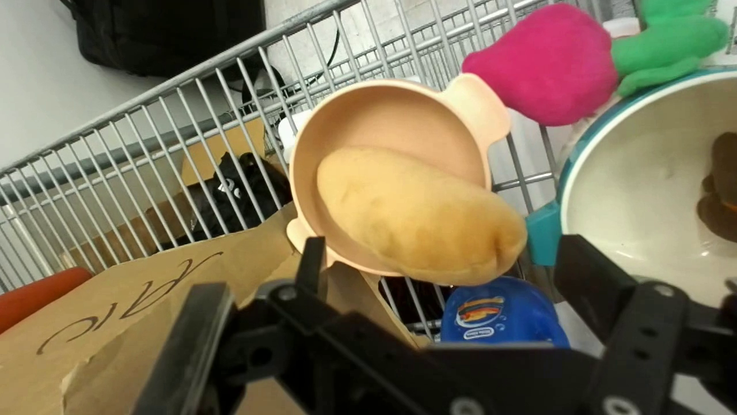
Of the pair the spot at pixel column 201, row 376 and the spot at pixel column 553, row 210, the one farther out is the spot at pixel column 553, row 210.
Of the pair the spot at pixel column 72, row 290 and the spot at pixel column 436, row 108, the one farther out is the spot at pixel column 72, row 290.
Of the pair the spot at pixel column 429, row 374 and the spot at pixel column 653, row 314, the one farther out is the spot at pixel column 653, row 314.
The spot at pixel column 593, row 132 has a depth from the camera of 0.200m.
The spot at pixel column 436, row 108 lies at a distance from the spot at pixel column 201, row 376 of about 0.179m.
